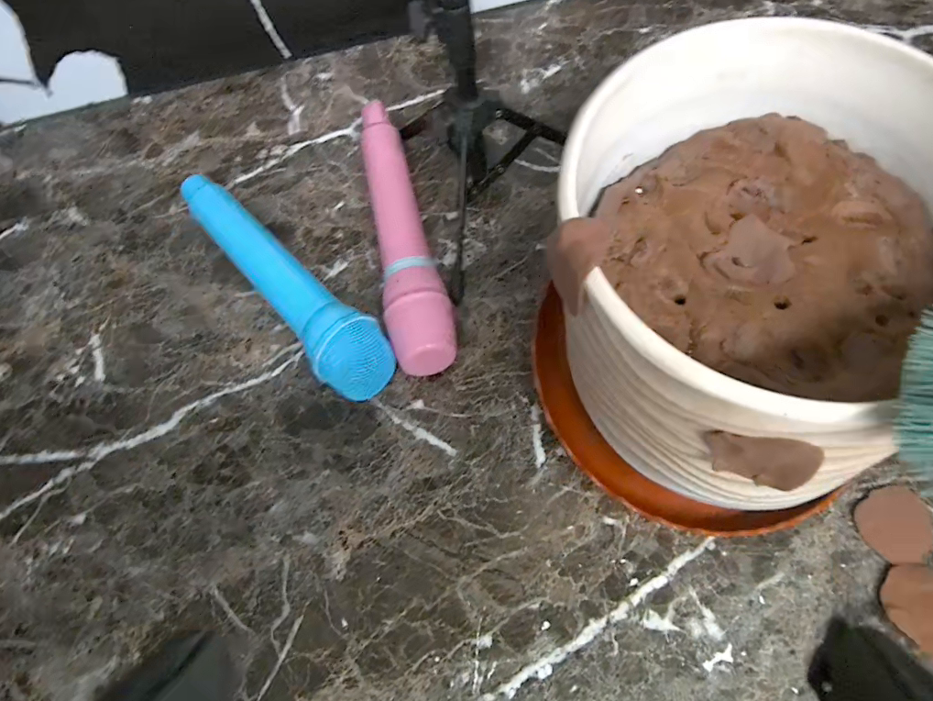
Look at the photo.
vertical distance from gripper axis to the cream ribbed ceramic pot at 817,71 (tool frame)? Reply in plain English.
Approximately 4.4 cm up.
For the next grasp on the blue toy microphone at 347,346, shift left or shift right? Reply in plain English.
From what I can see, left.
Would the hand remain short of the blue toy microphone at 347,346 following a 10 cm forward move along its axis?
Yep.
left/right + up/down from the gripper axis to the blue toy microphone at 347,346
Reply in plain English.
It's 11.0 cm left and 10.8 cm down.
